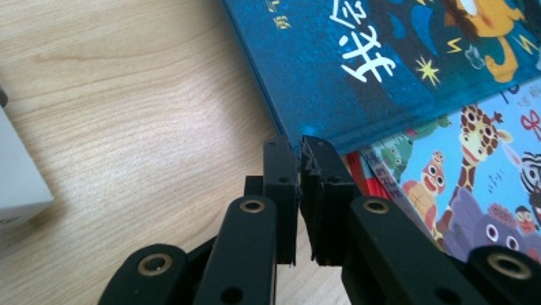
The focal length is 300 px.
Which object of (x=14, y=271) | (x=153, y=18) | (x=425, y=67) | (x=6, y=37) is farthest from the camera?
(x=425, y=67)

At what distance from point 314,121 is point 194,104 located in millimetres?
59

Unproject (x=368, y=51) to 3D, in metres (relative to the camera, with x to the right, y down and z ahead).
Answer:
(0.052, -0.054, 0.158)

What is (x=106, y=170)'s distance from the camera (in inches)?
4.74

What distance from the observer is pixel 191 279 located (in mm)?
63

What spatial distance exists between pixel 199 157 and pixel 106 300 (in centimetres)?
9.0

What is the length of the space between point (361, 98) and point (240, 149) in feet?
0.209

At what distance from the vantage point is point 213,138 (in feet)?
0.463

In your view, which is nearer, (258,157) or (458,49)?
(258,157)

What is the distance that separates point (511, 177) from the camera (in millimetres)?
182

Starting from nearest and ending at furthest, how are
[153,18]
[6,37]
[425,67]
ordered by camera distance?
[6,37], [153,18], [425,67]

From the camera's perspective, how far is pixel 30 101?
0.385 feet

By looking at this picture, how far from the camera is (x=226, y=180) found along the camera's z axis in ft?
0.451

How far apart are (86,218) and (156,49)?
0.083 meters

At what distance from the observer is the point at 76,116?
122mm

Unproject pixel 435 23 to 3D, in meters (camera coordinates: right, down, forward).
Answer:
(0.102, -0.080, 0.184)

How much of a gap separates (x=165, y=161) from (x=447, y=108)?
15.3 centimetres

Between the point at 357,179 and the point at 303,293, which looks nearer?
the point at 303,293

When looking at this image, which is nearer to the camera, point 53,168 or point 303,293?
point 53,168

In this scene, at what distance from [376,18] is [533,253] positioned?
16.1 centimetres

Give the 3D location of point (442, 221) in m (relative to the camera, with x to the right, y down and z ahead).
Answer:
(0.088, 0.035, 0.151)

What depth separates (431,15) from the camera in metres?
0.185

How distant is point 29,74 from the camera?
120 mm
